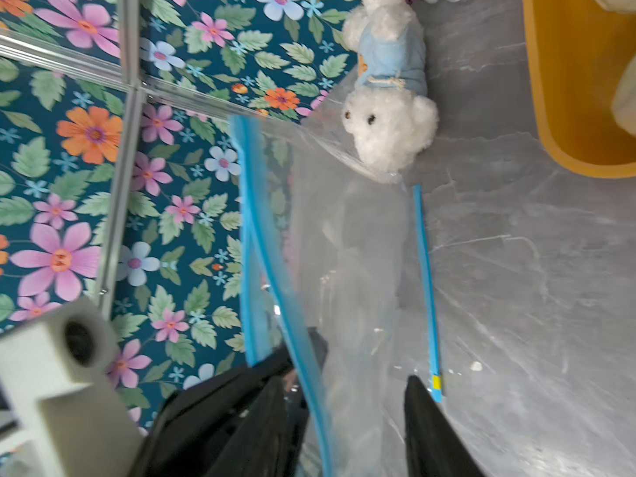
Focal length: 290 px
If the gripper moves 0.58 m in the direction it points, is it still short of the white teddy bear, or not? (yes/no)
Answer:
no
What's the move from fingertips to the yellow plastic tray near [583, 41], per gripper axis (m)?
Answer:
right 0.217 m / up 0.107 m / forward 0.240 m
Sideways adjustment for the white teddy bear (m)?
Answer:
right 0.066 m
